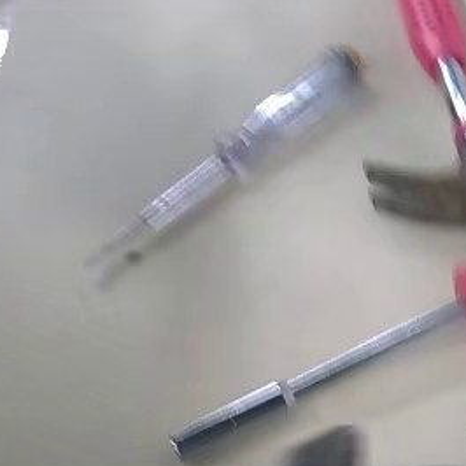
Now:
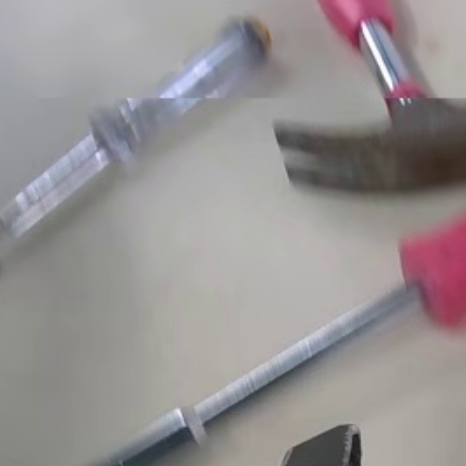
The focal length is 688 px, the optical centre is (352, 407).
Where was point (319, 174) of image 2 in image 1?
[397, 204]
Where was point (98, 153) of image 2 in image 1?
[221, 169]
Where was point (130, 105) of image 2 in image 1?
[248, 132]
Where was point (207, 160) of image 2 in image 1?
[308, 180]
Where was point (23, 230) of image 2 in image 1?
[160, 228]
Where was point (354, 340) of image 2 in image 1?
[414, 341]
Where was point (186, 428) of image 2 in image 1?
[281, 396]
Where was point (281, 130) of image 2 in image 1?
[369, 169]
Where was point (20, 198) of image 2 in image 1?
[156, 203]
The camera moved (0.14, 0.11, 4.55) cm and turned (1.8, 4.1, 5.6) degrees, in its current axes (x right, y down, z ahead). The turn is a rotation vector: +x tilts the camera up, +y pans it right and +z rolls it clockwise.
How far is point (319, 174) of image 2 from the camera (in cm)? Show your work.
In image 1: (397, 204)
Lens distortion: small
Corrected for the turn = (397, 204) rotated by (-1.8, -4.1, -5.6) degrees = (329, 226)
Disparity in y = 226 - 174 = 52 px
Pixels from centre = 226 - 407 = -181 px
Depth = (focal length × move down - pixels from centre × move ahead) / disparity = (688 × 0.11 - (-181) × 4.55) / 52 = (75.68 - (-823.55)) / 52 = 899.23 / 52 = 17.3 cm
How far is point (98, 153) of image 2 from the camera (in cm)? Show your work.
In image 1: (221, 169)
Lens distortion: small
Corrected for the turn = (221, 169) rotated by (-1.8, -4.1, -5.6) degrees = (149, 205)
Disparity in y = 205 - 153 = 52 px
Pixels from centre = 205 - 407 = -202 px
Depth = (focal length × move down - pixels from centre × move ahead) / disparity = (688 × 0.11 - (-202) × 4.55) / 52 = (75.68 - (-919.1)) / 52 = 994.78 / 52 = 19.1 cm
